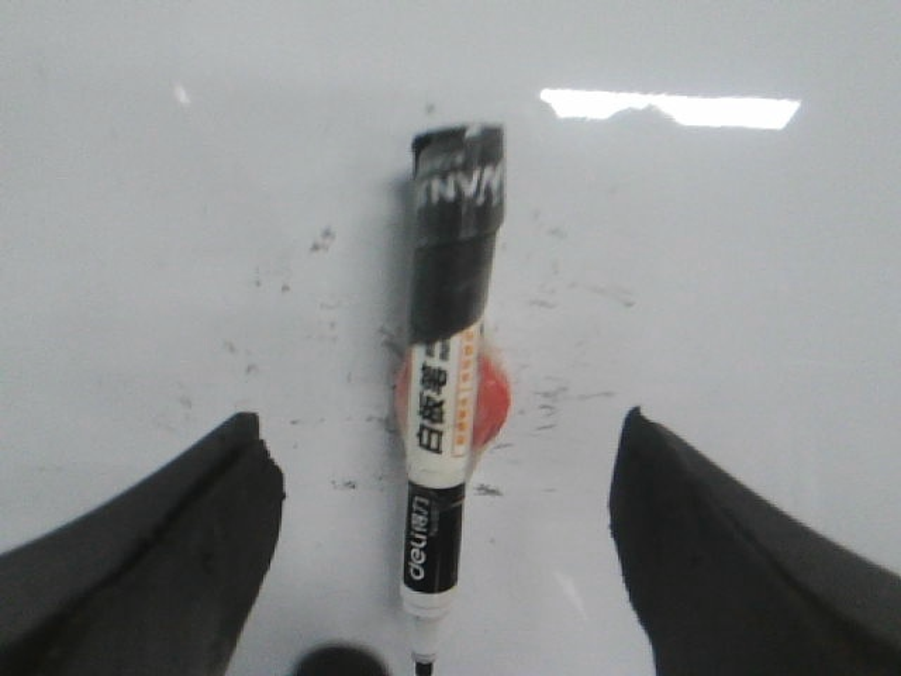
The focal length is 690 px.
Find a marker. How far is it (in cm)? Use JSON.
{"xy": [458, 162], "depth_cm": 14.4}
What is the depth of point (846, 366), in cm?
18.2
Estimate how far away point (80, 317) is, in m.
0.18
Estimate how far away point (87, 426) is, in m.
0.19
